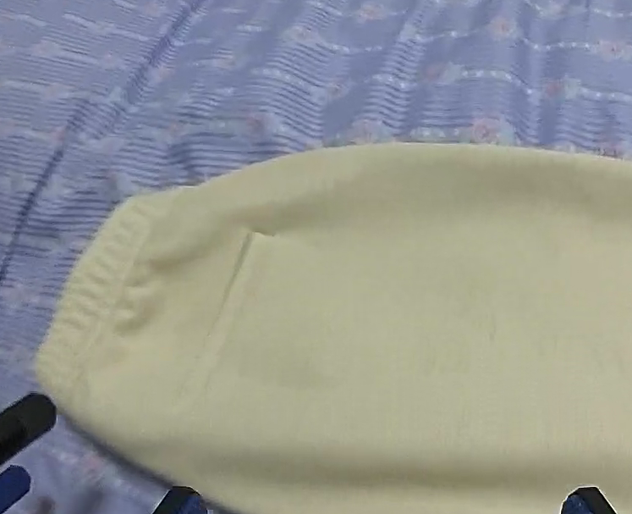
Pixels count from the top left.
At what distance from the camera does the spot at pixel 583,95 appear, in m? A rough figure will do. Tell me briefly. Along the camera's viewing axis, the spot at pixel 583,95 is 0.30 metres out.
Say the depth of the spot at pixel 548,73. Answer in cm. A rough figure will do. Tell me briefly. The spot at pixel 548,73 appears at a camera distance of 32 centimetres.
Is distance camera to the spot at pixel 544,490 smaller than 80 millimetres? nope
